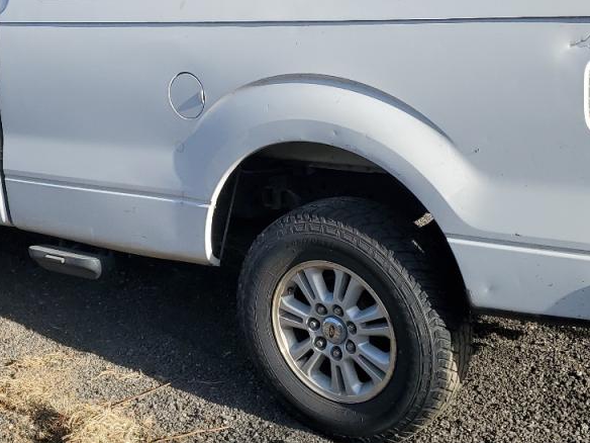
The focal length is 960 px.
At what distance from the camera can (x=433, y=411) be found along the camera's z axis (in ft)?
10.6

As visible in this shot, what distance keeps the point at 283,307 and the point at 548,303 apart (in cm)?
95

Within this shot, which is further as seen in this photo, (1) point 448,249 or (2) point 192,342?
(2) point 192,342

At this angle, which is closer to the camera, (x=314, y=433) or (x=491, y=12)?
(x=491, y=12)

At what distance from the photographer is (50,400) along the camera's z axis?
3.86 m

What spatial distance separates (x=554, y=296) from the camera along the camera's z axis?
2945mm

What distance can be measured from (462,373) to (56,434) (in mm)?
1501

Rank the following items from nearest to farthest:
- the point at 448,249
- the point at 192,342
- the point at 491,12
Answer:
the point at 491,12 → the point at 448,249 → the point at 192,342

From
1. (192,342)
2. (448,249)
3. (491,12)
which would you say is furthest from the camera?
(192,342)

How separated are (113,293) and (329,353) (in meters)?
1.82

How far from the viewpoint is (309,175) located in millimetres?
3768

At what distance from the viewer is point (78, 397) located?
3879mm

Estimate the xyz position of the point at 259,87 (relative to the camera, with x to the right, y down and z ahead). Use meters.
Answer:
(-0.12, -0.46, 3.30)

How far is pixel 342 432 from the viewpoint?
3.42 meters

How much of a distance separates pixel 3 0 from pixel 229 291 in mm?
1799

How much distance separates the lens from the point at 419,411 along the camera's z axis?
3240 mm

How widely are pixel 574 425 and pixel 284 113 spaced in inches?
59.1

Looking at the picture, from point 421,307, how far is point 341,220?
39 centimetres

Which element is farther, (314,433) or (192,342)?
(192,342)

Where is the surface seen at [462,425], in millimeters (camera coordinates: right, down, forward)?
(594, 720, 3555)

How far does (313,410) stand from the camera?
3.46 metres

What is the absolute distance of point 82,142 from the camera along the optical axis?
12.6ft

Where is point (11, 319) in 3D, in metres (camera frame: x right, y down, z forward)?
(-1.37, 0.47, 4.66)
